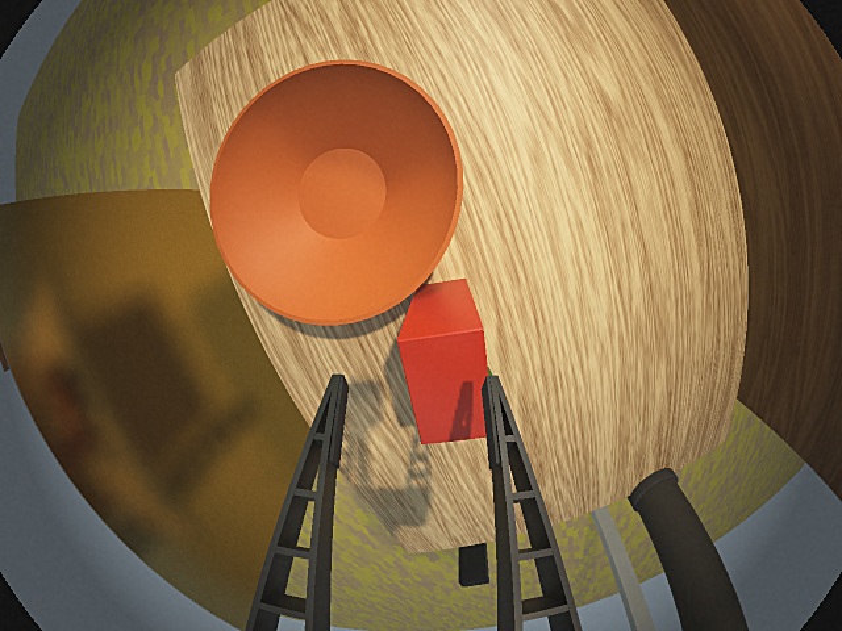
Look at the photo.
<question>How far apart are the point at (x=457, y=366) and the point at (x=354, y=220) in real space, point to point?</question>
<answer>170 mm</answer>
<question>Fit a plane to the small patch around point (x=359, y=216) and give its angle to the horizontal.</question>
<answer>0°</answer>
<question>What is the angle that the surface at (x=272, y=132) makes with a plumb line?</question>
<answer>48°</answer>
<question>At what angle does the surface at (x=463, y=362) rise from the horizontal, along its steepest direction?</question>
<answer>0°</answer>
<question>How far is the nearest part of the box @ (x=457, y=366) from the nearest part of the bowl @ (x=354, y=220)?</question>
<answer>5 mm</answer>
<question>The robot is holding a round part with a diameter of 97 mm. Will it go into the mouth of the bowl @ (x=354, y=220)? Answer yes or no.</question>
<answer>Yes</answer>
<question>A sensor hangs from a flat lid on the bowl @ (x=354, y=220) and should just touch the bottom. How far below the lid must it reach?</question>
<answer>54 mm</answer>
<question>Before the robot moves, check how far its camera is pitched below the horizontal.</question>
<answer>72°</answer>
